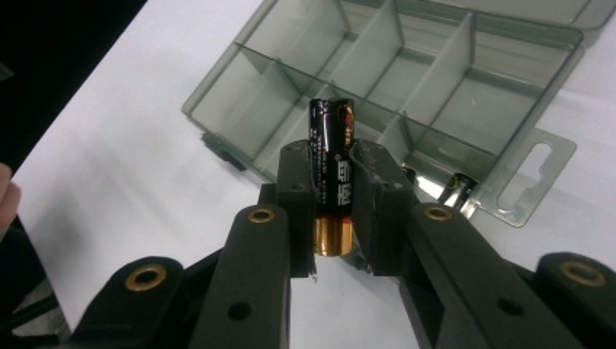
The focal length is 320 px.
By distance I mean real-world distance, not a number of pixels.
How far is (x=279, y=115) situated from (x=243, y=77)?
1.85 inches

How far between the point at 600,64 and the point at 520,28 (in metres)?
0.053

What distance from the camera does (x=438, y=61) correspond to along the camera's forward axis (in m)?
0.154

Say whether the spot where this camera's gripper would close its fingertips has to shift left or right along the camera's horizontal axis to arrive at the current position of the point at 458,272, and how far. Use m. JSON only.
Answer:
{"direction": "right", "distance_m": 0.018}

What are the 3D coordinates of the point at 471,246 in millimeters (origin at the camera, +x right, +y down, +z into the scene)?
(33, 14, 63)

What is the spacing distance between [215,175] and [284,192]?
0.620ft

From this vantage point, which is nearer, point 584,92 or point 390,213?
point 390,213

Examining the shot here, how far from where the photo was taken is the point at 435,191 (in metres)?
0.173

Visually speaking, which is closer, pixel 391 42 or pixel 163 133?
pixel 391 42

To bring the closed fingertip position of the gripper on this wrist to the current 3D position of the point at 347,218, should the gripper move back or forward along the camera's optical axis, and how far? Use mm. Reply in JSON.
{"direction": "back", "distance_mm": 23}

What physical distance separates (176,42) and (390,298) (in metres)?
0.339

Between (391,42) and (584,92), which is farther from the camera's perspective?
(391,42)

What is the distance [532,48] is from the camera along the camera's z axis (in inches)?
6.22

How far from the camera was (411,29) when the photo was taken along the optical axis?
199mm

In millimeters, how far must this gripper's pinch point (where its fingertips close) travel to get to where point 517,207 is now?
76

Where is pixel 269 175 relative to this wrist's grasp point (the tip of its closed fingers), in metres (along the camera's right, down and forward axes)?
(-0.030, -0.006, 0.065)

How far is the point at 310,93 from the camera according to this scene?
223 millimetres

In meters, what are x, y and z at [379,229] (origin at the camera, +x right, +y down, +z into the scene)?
(0.017, 0.013, 0.075)

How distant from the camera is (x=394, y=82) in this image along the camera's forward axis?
0.210 metres

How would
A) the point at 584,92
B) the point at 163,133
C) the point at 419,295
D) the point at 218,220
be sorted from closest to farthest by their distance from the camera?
1. the point at 419,295
2. the point at 584,92
3. the point at 218,220
4. the point at 163,133

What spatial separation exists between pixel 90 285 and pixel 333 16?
0.293 m

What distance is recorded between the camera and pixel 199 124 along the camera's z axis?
218mm

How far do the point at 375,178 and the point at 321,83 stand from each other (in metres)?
0.124

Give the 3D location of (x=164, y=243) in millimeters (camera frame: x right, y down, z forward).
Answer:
(-112, 54, 247)

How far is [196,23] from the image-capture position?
34.5 cm

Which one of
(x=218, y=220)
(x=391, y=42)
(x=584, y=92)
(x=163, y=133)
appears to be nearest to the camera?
(x=584, y=92)

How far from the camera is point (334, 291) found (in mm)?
177
